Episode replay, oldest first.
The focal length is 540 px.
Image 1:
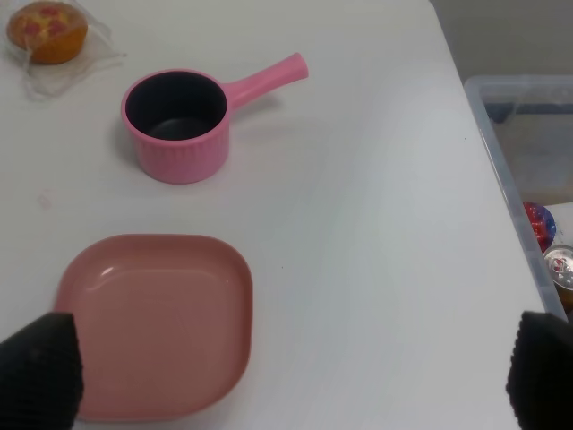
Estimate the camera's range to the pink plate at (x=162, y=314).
39 centimeters
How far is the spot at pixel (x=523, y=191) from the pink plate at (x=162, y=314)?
53 centimeters
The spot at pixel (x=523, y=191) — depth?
72 centimeters
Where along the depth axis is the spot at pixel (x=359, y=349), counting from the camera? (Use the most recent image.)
38 centimeters
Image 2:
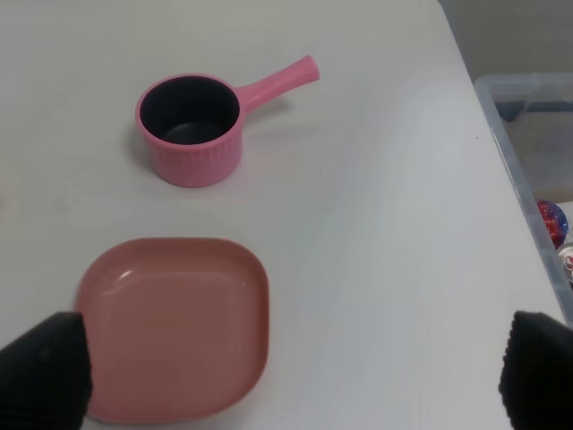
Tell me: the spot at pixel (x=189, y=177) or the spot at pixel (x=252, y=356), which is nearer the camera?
the spot at pixel (x=252, y=356)
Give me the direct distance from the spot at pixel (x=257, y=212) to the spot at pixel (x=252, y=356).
13 centimeters
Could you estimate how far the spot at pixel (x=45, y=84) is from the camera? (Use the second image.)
54 centimeters
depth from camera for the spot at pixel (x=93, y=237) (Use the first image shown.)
43 centimeters
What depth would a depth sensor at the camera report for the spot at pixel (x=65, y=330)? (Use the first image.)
11 centimeters
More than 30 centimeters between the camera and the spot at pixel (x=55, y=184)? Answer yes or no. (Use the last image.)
yes
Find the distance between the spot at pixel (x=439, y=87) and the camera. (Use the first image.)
56 centimeters
